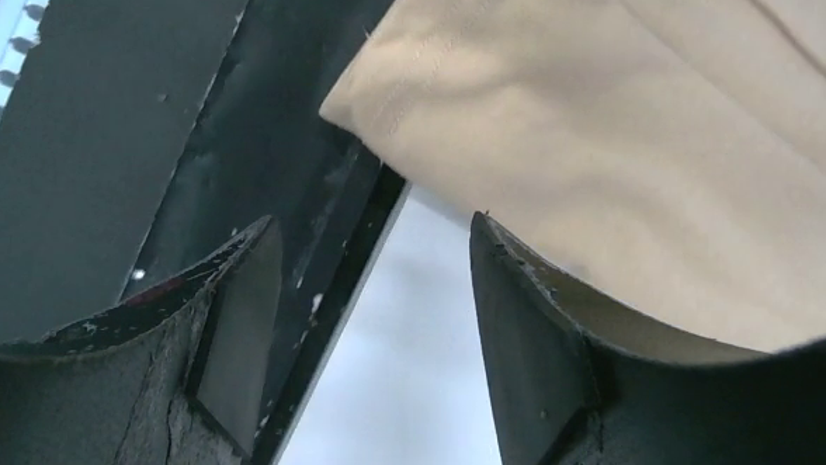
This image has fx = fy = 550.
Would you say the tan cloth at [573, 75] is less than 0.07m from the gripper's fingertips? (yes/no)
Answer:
No
